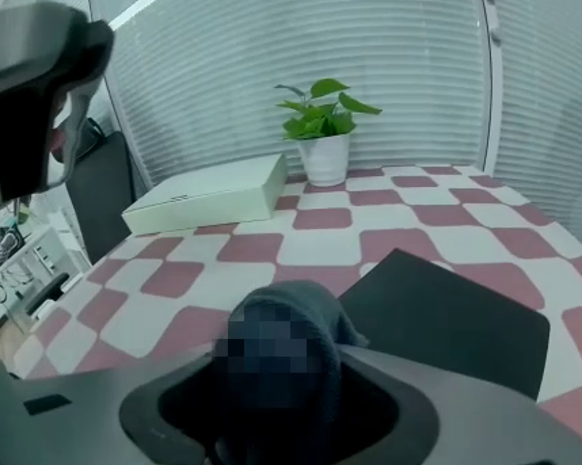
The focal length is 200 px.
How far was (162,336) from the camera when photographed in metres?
0.15

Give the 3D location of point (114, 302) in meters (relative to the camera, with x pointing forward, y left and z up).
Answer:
(0.202, 0.226, -0.090)

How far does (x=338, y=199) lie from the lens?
34.7cm

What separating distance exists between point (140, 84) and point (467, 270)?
86.9 centimetres

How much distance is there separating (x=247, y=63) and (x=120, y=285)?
0.56 meters

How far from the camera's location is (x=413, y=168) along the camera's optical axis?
0.44 meters

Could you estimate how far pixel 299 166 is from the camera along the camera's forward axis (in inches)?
21.60

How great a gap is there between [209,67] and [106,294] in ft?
1.89

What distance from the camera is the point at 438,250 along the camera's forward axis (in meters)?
0.20

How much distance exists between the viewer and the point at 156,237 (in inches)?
13.61

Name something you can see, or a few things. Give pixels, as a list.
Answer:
- dark cloth [308,297]

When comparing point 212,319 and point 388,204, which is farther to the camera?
point 388,204

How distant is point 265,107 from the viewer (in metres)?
0.48

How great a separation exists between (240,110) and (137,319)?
20.84 inches

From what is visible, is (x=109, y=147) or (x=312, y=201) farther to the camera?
(x=109, y=147)

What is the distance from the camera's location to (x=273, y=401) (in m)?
0.06

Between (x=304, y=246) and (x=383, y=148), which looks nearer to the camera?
(x=304, y=246)

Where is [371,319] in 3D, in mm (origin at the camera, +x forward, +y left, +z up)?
(132, -57, -60)
